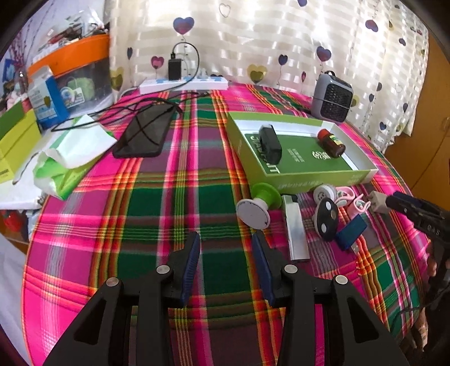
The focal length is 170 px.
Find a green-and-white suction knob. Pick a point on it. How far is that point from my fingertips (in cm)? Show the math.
Where the fingertips would meet: at (224, 236), depth: about 13.1 cm
Green-and-white suction knob: at (259, 205), depth: about 14.0 cm
Forward = object depth - fingertip depth = 14.0 - 13.1 = 0.9 cm
Right of the fingertips: about 2.9 cm
Down from the fingertips: about -2.3 cm
Distance = sqrt(forward^2 + right^2 + down^2) = sqrt(0.9^2 + 2.9^2 + (-2.3)^2) = 3.8 cm
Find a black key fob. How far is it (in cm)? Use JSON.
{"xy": [326, 218], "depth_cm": 15.5}
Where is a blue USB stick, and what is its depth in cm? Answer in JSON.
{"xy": [351, 232], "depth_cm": 14.9}
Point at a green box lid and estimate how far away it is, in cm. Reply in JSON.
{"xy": [298, 180], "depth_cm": 17.8}
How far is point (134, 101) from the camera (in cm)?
35.2
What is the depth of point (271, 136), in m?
0.223
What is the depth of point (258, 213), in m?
0.144
